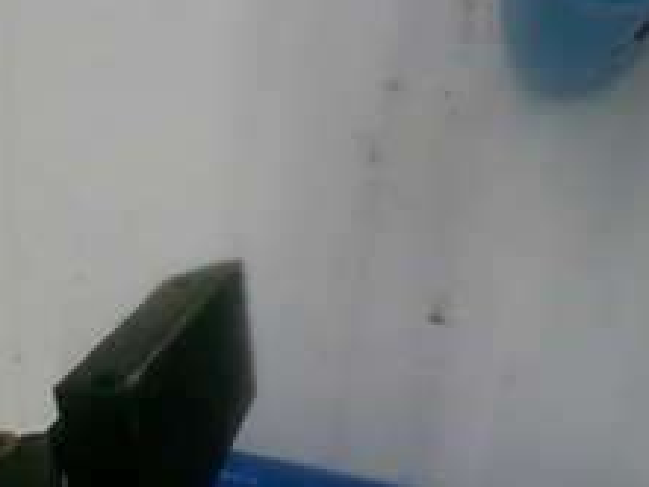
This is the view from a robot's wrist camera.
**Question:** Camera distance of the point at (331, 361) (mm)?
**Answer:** 301 millimetres

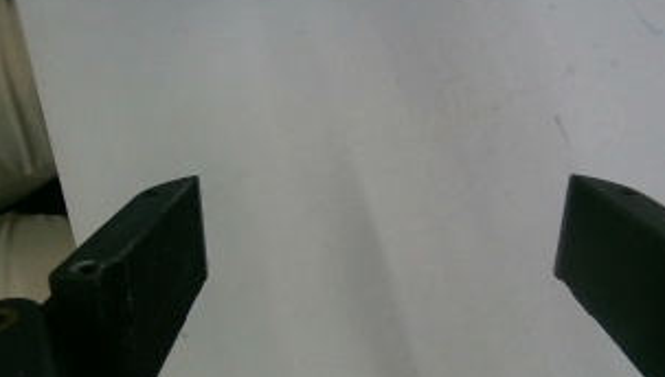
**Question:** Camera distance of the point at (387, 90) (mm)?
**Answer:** 234 millimetres

